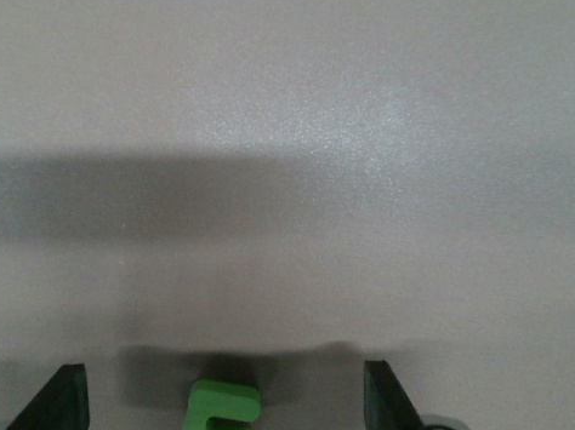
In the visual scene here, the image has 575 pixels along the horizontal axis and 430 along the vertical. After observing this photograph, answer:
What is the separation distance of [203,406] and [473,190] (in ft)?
0.377

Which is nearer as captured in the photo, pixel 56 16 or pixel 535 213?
pixel 56 16

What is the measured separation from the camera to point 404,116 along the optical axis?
157 mm

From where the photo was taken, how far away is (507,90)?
0.522ft

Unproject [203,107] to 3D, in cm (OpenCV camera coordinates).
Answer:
(-2.8, -3.5, 15.1)

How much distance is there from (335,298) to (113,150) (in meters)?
0.089

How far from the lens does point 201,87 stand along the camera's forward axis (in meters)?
0.150

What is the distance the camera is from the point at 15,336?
0.499 feet

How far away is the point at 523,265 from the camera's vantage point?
16.6 centimetres

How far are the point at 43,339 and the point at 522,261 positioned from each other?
165 mm

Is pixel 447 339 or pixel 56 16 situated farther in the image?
pixel 447 339

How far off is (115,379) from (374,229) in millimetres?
101

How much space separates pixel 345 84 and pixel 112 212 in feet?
0.287

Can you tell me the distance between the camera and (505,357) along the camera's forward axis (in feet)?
0.552

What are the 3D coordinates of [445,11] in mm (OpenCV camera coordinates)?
(52, -67, 155)

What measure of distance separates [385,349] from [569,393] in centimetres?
6.8

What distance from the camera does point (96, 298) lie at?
154mm

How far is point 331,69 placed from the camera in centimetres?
15.3

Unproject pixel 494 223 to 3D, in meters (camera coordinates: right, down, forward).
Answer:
(0.070, 0.003, 0.163)

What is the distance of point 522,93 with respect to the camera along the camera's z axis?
0.160 m
